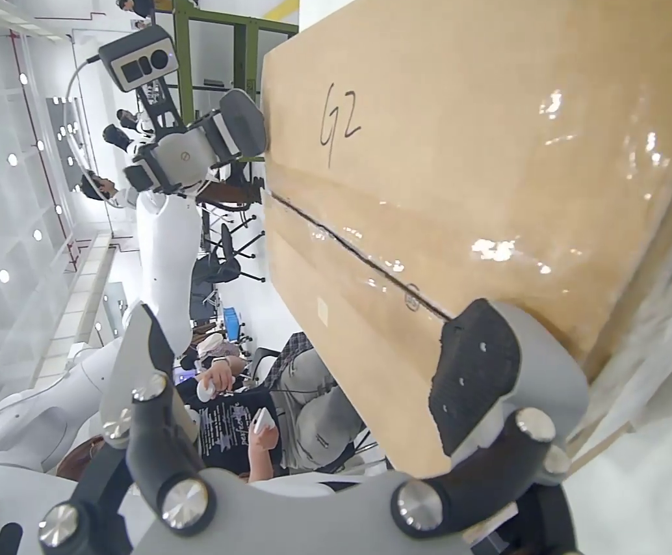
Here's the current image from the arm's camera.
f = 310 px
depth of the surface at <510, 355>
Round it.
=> 7 cm
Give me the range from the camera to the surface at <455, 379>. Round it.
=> 9 cm
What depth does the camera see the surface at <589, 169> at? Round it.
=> 7 cm
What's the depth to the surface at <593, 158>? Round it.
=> 7 cm
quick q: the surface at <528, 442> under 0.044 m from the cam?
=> no
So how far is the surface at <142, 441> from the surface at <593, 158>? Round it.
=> 12 cm
